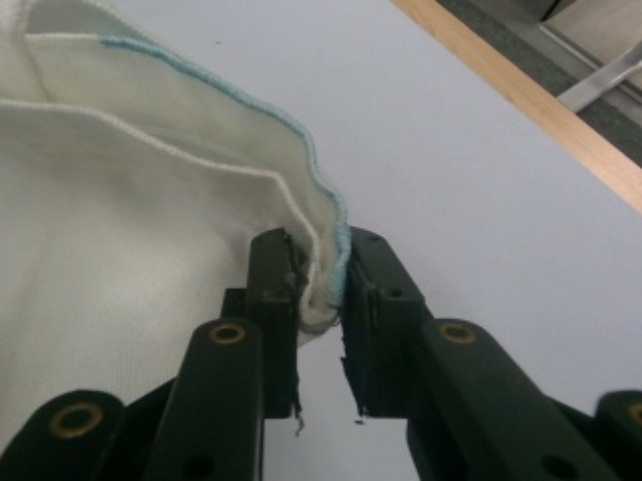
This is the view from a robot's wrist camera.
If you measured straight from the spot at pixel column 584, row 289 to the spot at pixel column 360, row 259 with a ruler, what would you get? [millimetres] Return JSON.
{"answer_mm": 195}
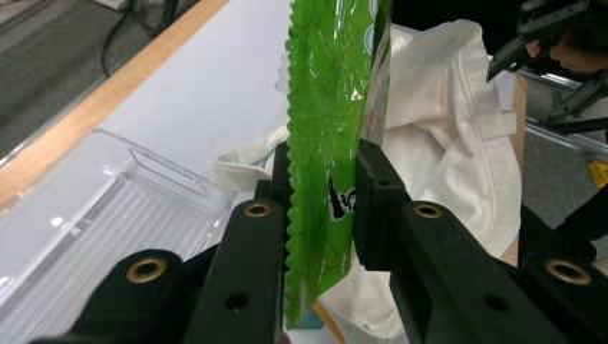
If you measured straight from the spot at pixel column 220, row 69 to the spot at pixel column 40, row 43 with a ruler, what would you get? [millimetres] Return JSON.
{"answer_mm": 1378}
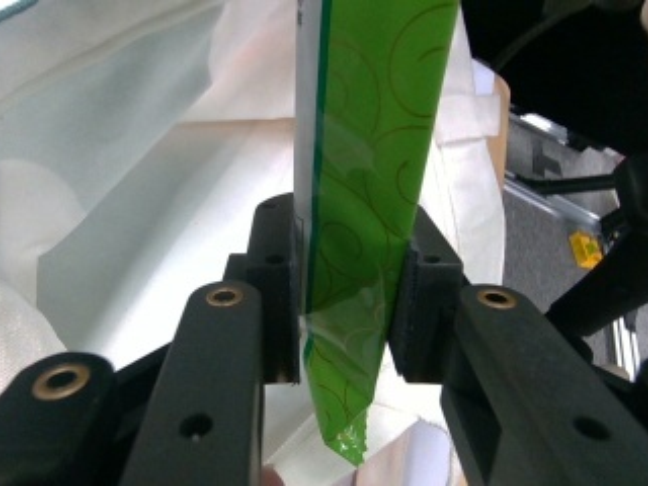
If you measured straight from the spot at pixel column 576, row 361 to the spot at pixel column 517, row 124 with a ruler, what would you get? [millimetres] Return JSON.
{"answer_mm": 1821}
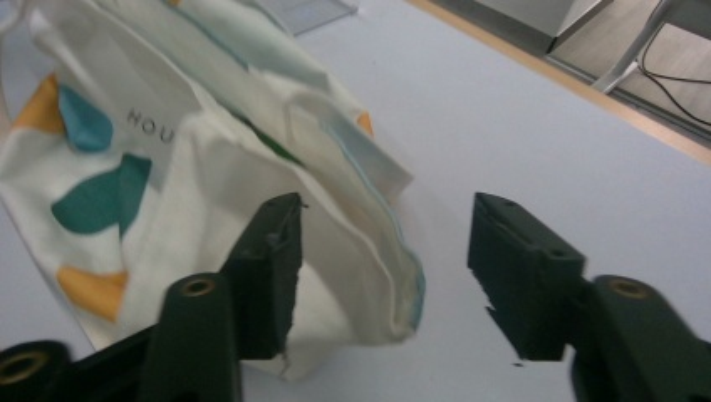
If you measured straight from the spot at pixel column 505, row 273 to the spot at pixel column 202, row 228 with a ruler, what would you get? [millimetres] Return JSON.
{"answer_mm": 113}
